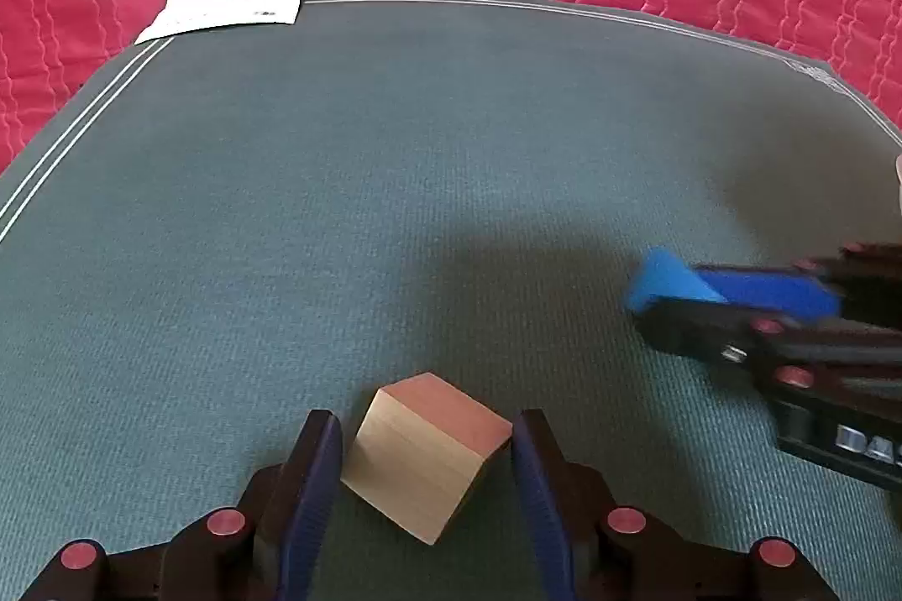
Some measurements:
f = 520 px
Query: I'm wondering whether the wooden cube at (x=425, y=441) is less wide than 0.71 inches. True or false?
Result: False
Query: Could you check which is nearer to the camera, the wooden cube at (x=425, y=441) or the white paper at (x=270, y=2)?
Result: wooden cube
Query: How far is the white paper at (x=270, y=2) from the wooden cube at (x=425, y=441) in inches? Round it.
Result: 17
